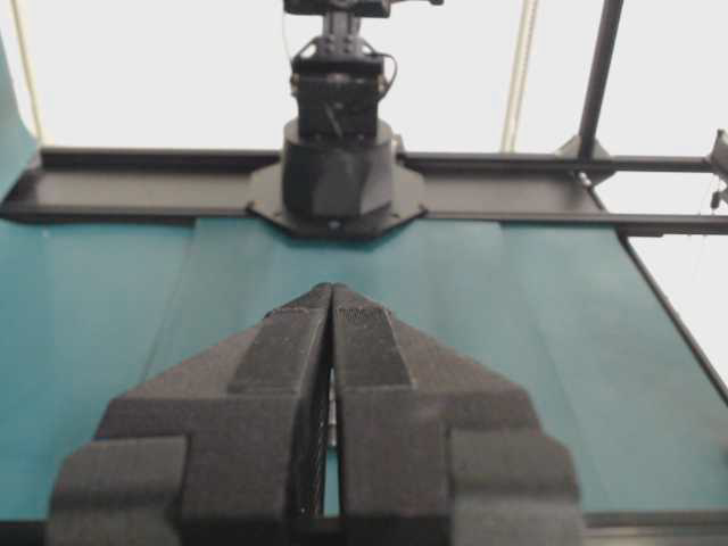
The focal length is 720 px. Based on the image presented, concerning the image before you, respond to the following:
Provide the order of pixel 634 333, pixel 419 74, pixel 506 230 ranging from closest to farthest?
pixel 634 333 < pixel 506 230 < pixel 419 74

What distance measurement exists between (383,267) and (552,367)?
18.6 centimetres

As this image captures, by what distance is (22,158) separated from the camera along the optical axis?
825 mm

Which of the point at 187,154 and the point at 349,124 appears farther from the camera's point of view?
the point at 187,154

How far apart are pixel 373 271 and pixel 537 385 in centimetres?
19.2

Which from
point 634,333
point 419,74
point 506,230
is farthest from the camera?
point 419,74

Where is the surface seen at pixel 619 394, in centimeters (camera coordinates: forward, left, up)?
(52.2, -19.4, -9.1)

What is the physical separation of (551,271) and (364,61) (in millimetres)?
256

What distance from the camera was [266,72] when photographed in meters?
0.983

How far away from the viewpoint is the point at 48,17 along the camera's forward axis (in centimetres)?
95.1

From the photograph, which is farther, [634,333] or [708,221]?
[708,221]

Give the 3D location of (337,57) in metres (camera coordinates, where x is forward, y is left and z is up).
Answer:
(0.619, 0.012, 0.180)

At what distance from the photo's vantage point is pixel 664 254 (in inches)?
30.79

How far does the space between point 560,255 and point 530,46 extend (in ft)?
1.269

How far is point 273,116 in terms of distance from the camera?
1017mm

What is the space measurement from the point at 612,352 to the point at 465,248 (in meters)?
0.185

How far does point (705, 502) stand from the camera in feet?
1.428

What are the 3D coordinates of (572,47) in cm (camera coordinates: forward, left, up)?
(96.1, -29.5, 29.5)

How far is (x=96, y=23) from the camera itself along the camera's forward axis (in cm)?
95.2

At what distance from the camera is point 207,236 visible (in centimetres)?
71.3

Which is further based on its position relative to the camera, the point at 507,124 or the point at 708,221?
the point at 507,124

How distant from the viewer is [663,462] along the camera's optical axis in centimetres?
46.3

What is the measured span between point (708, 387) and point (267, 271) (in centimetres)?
36.9
